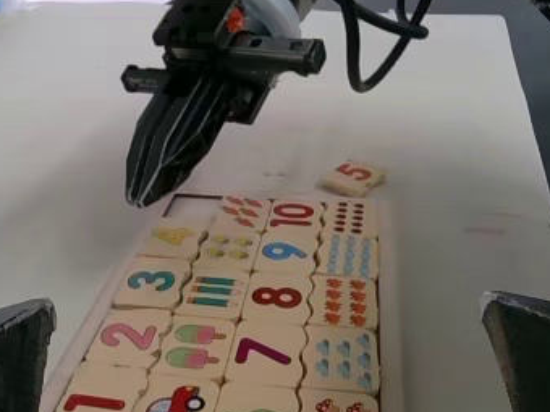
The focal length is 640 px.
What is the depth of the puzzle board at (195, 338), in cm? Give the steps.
True size ≈ 13.0 cm
Edges: (82, 324), (400, 364)
Size in the image = √((400 - 82)² + (364 - 324)²) = 321 px
Distance = focal length · true size / size in the image = 640 · 13.0 / 321 = 25.9 cm
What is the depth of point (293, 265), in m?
0.30
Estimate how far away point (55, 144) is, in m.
0.44
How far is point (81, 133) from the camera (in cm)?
45.5
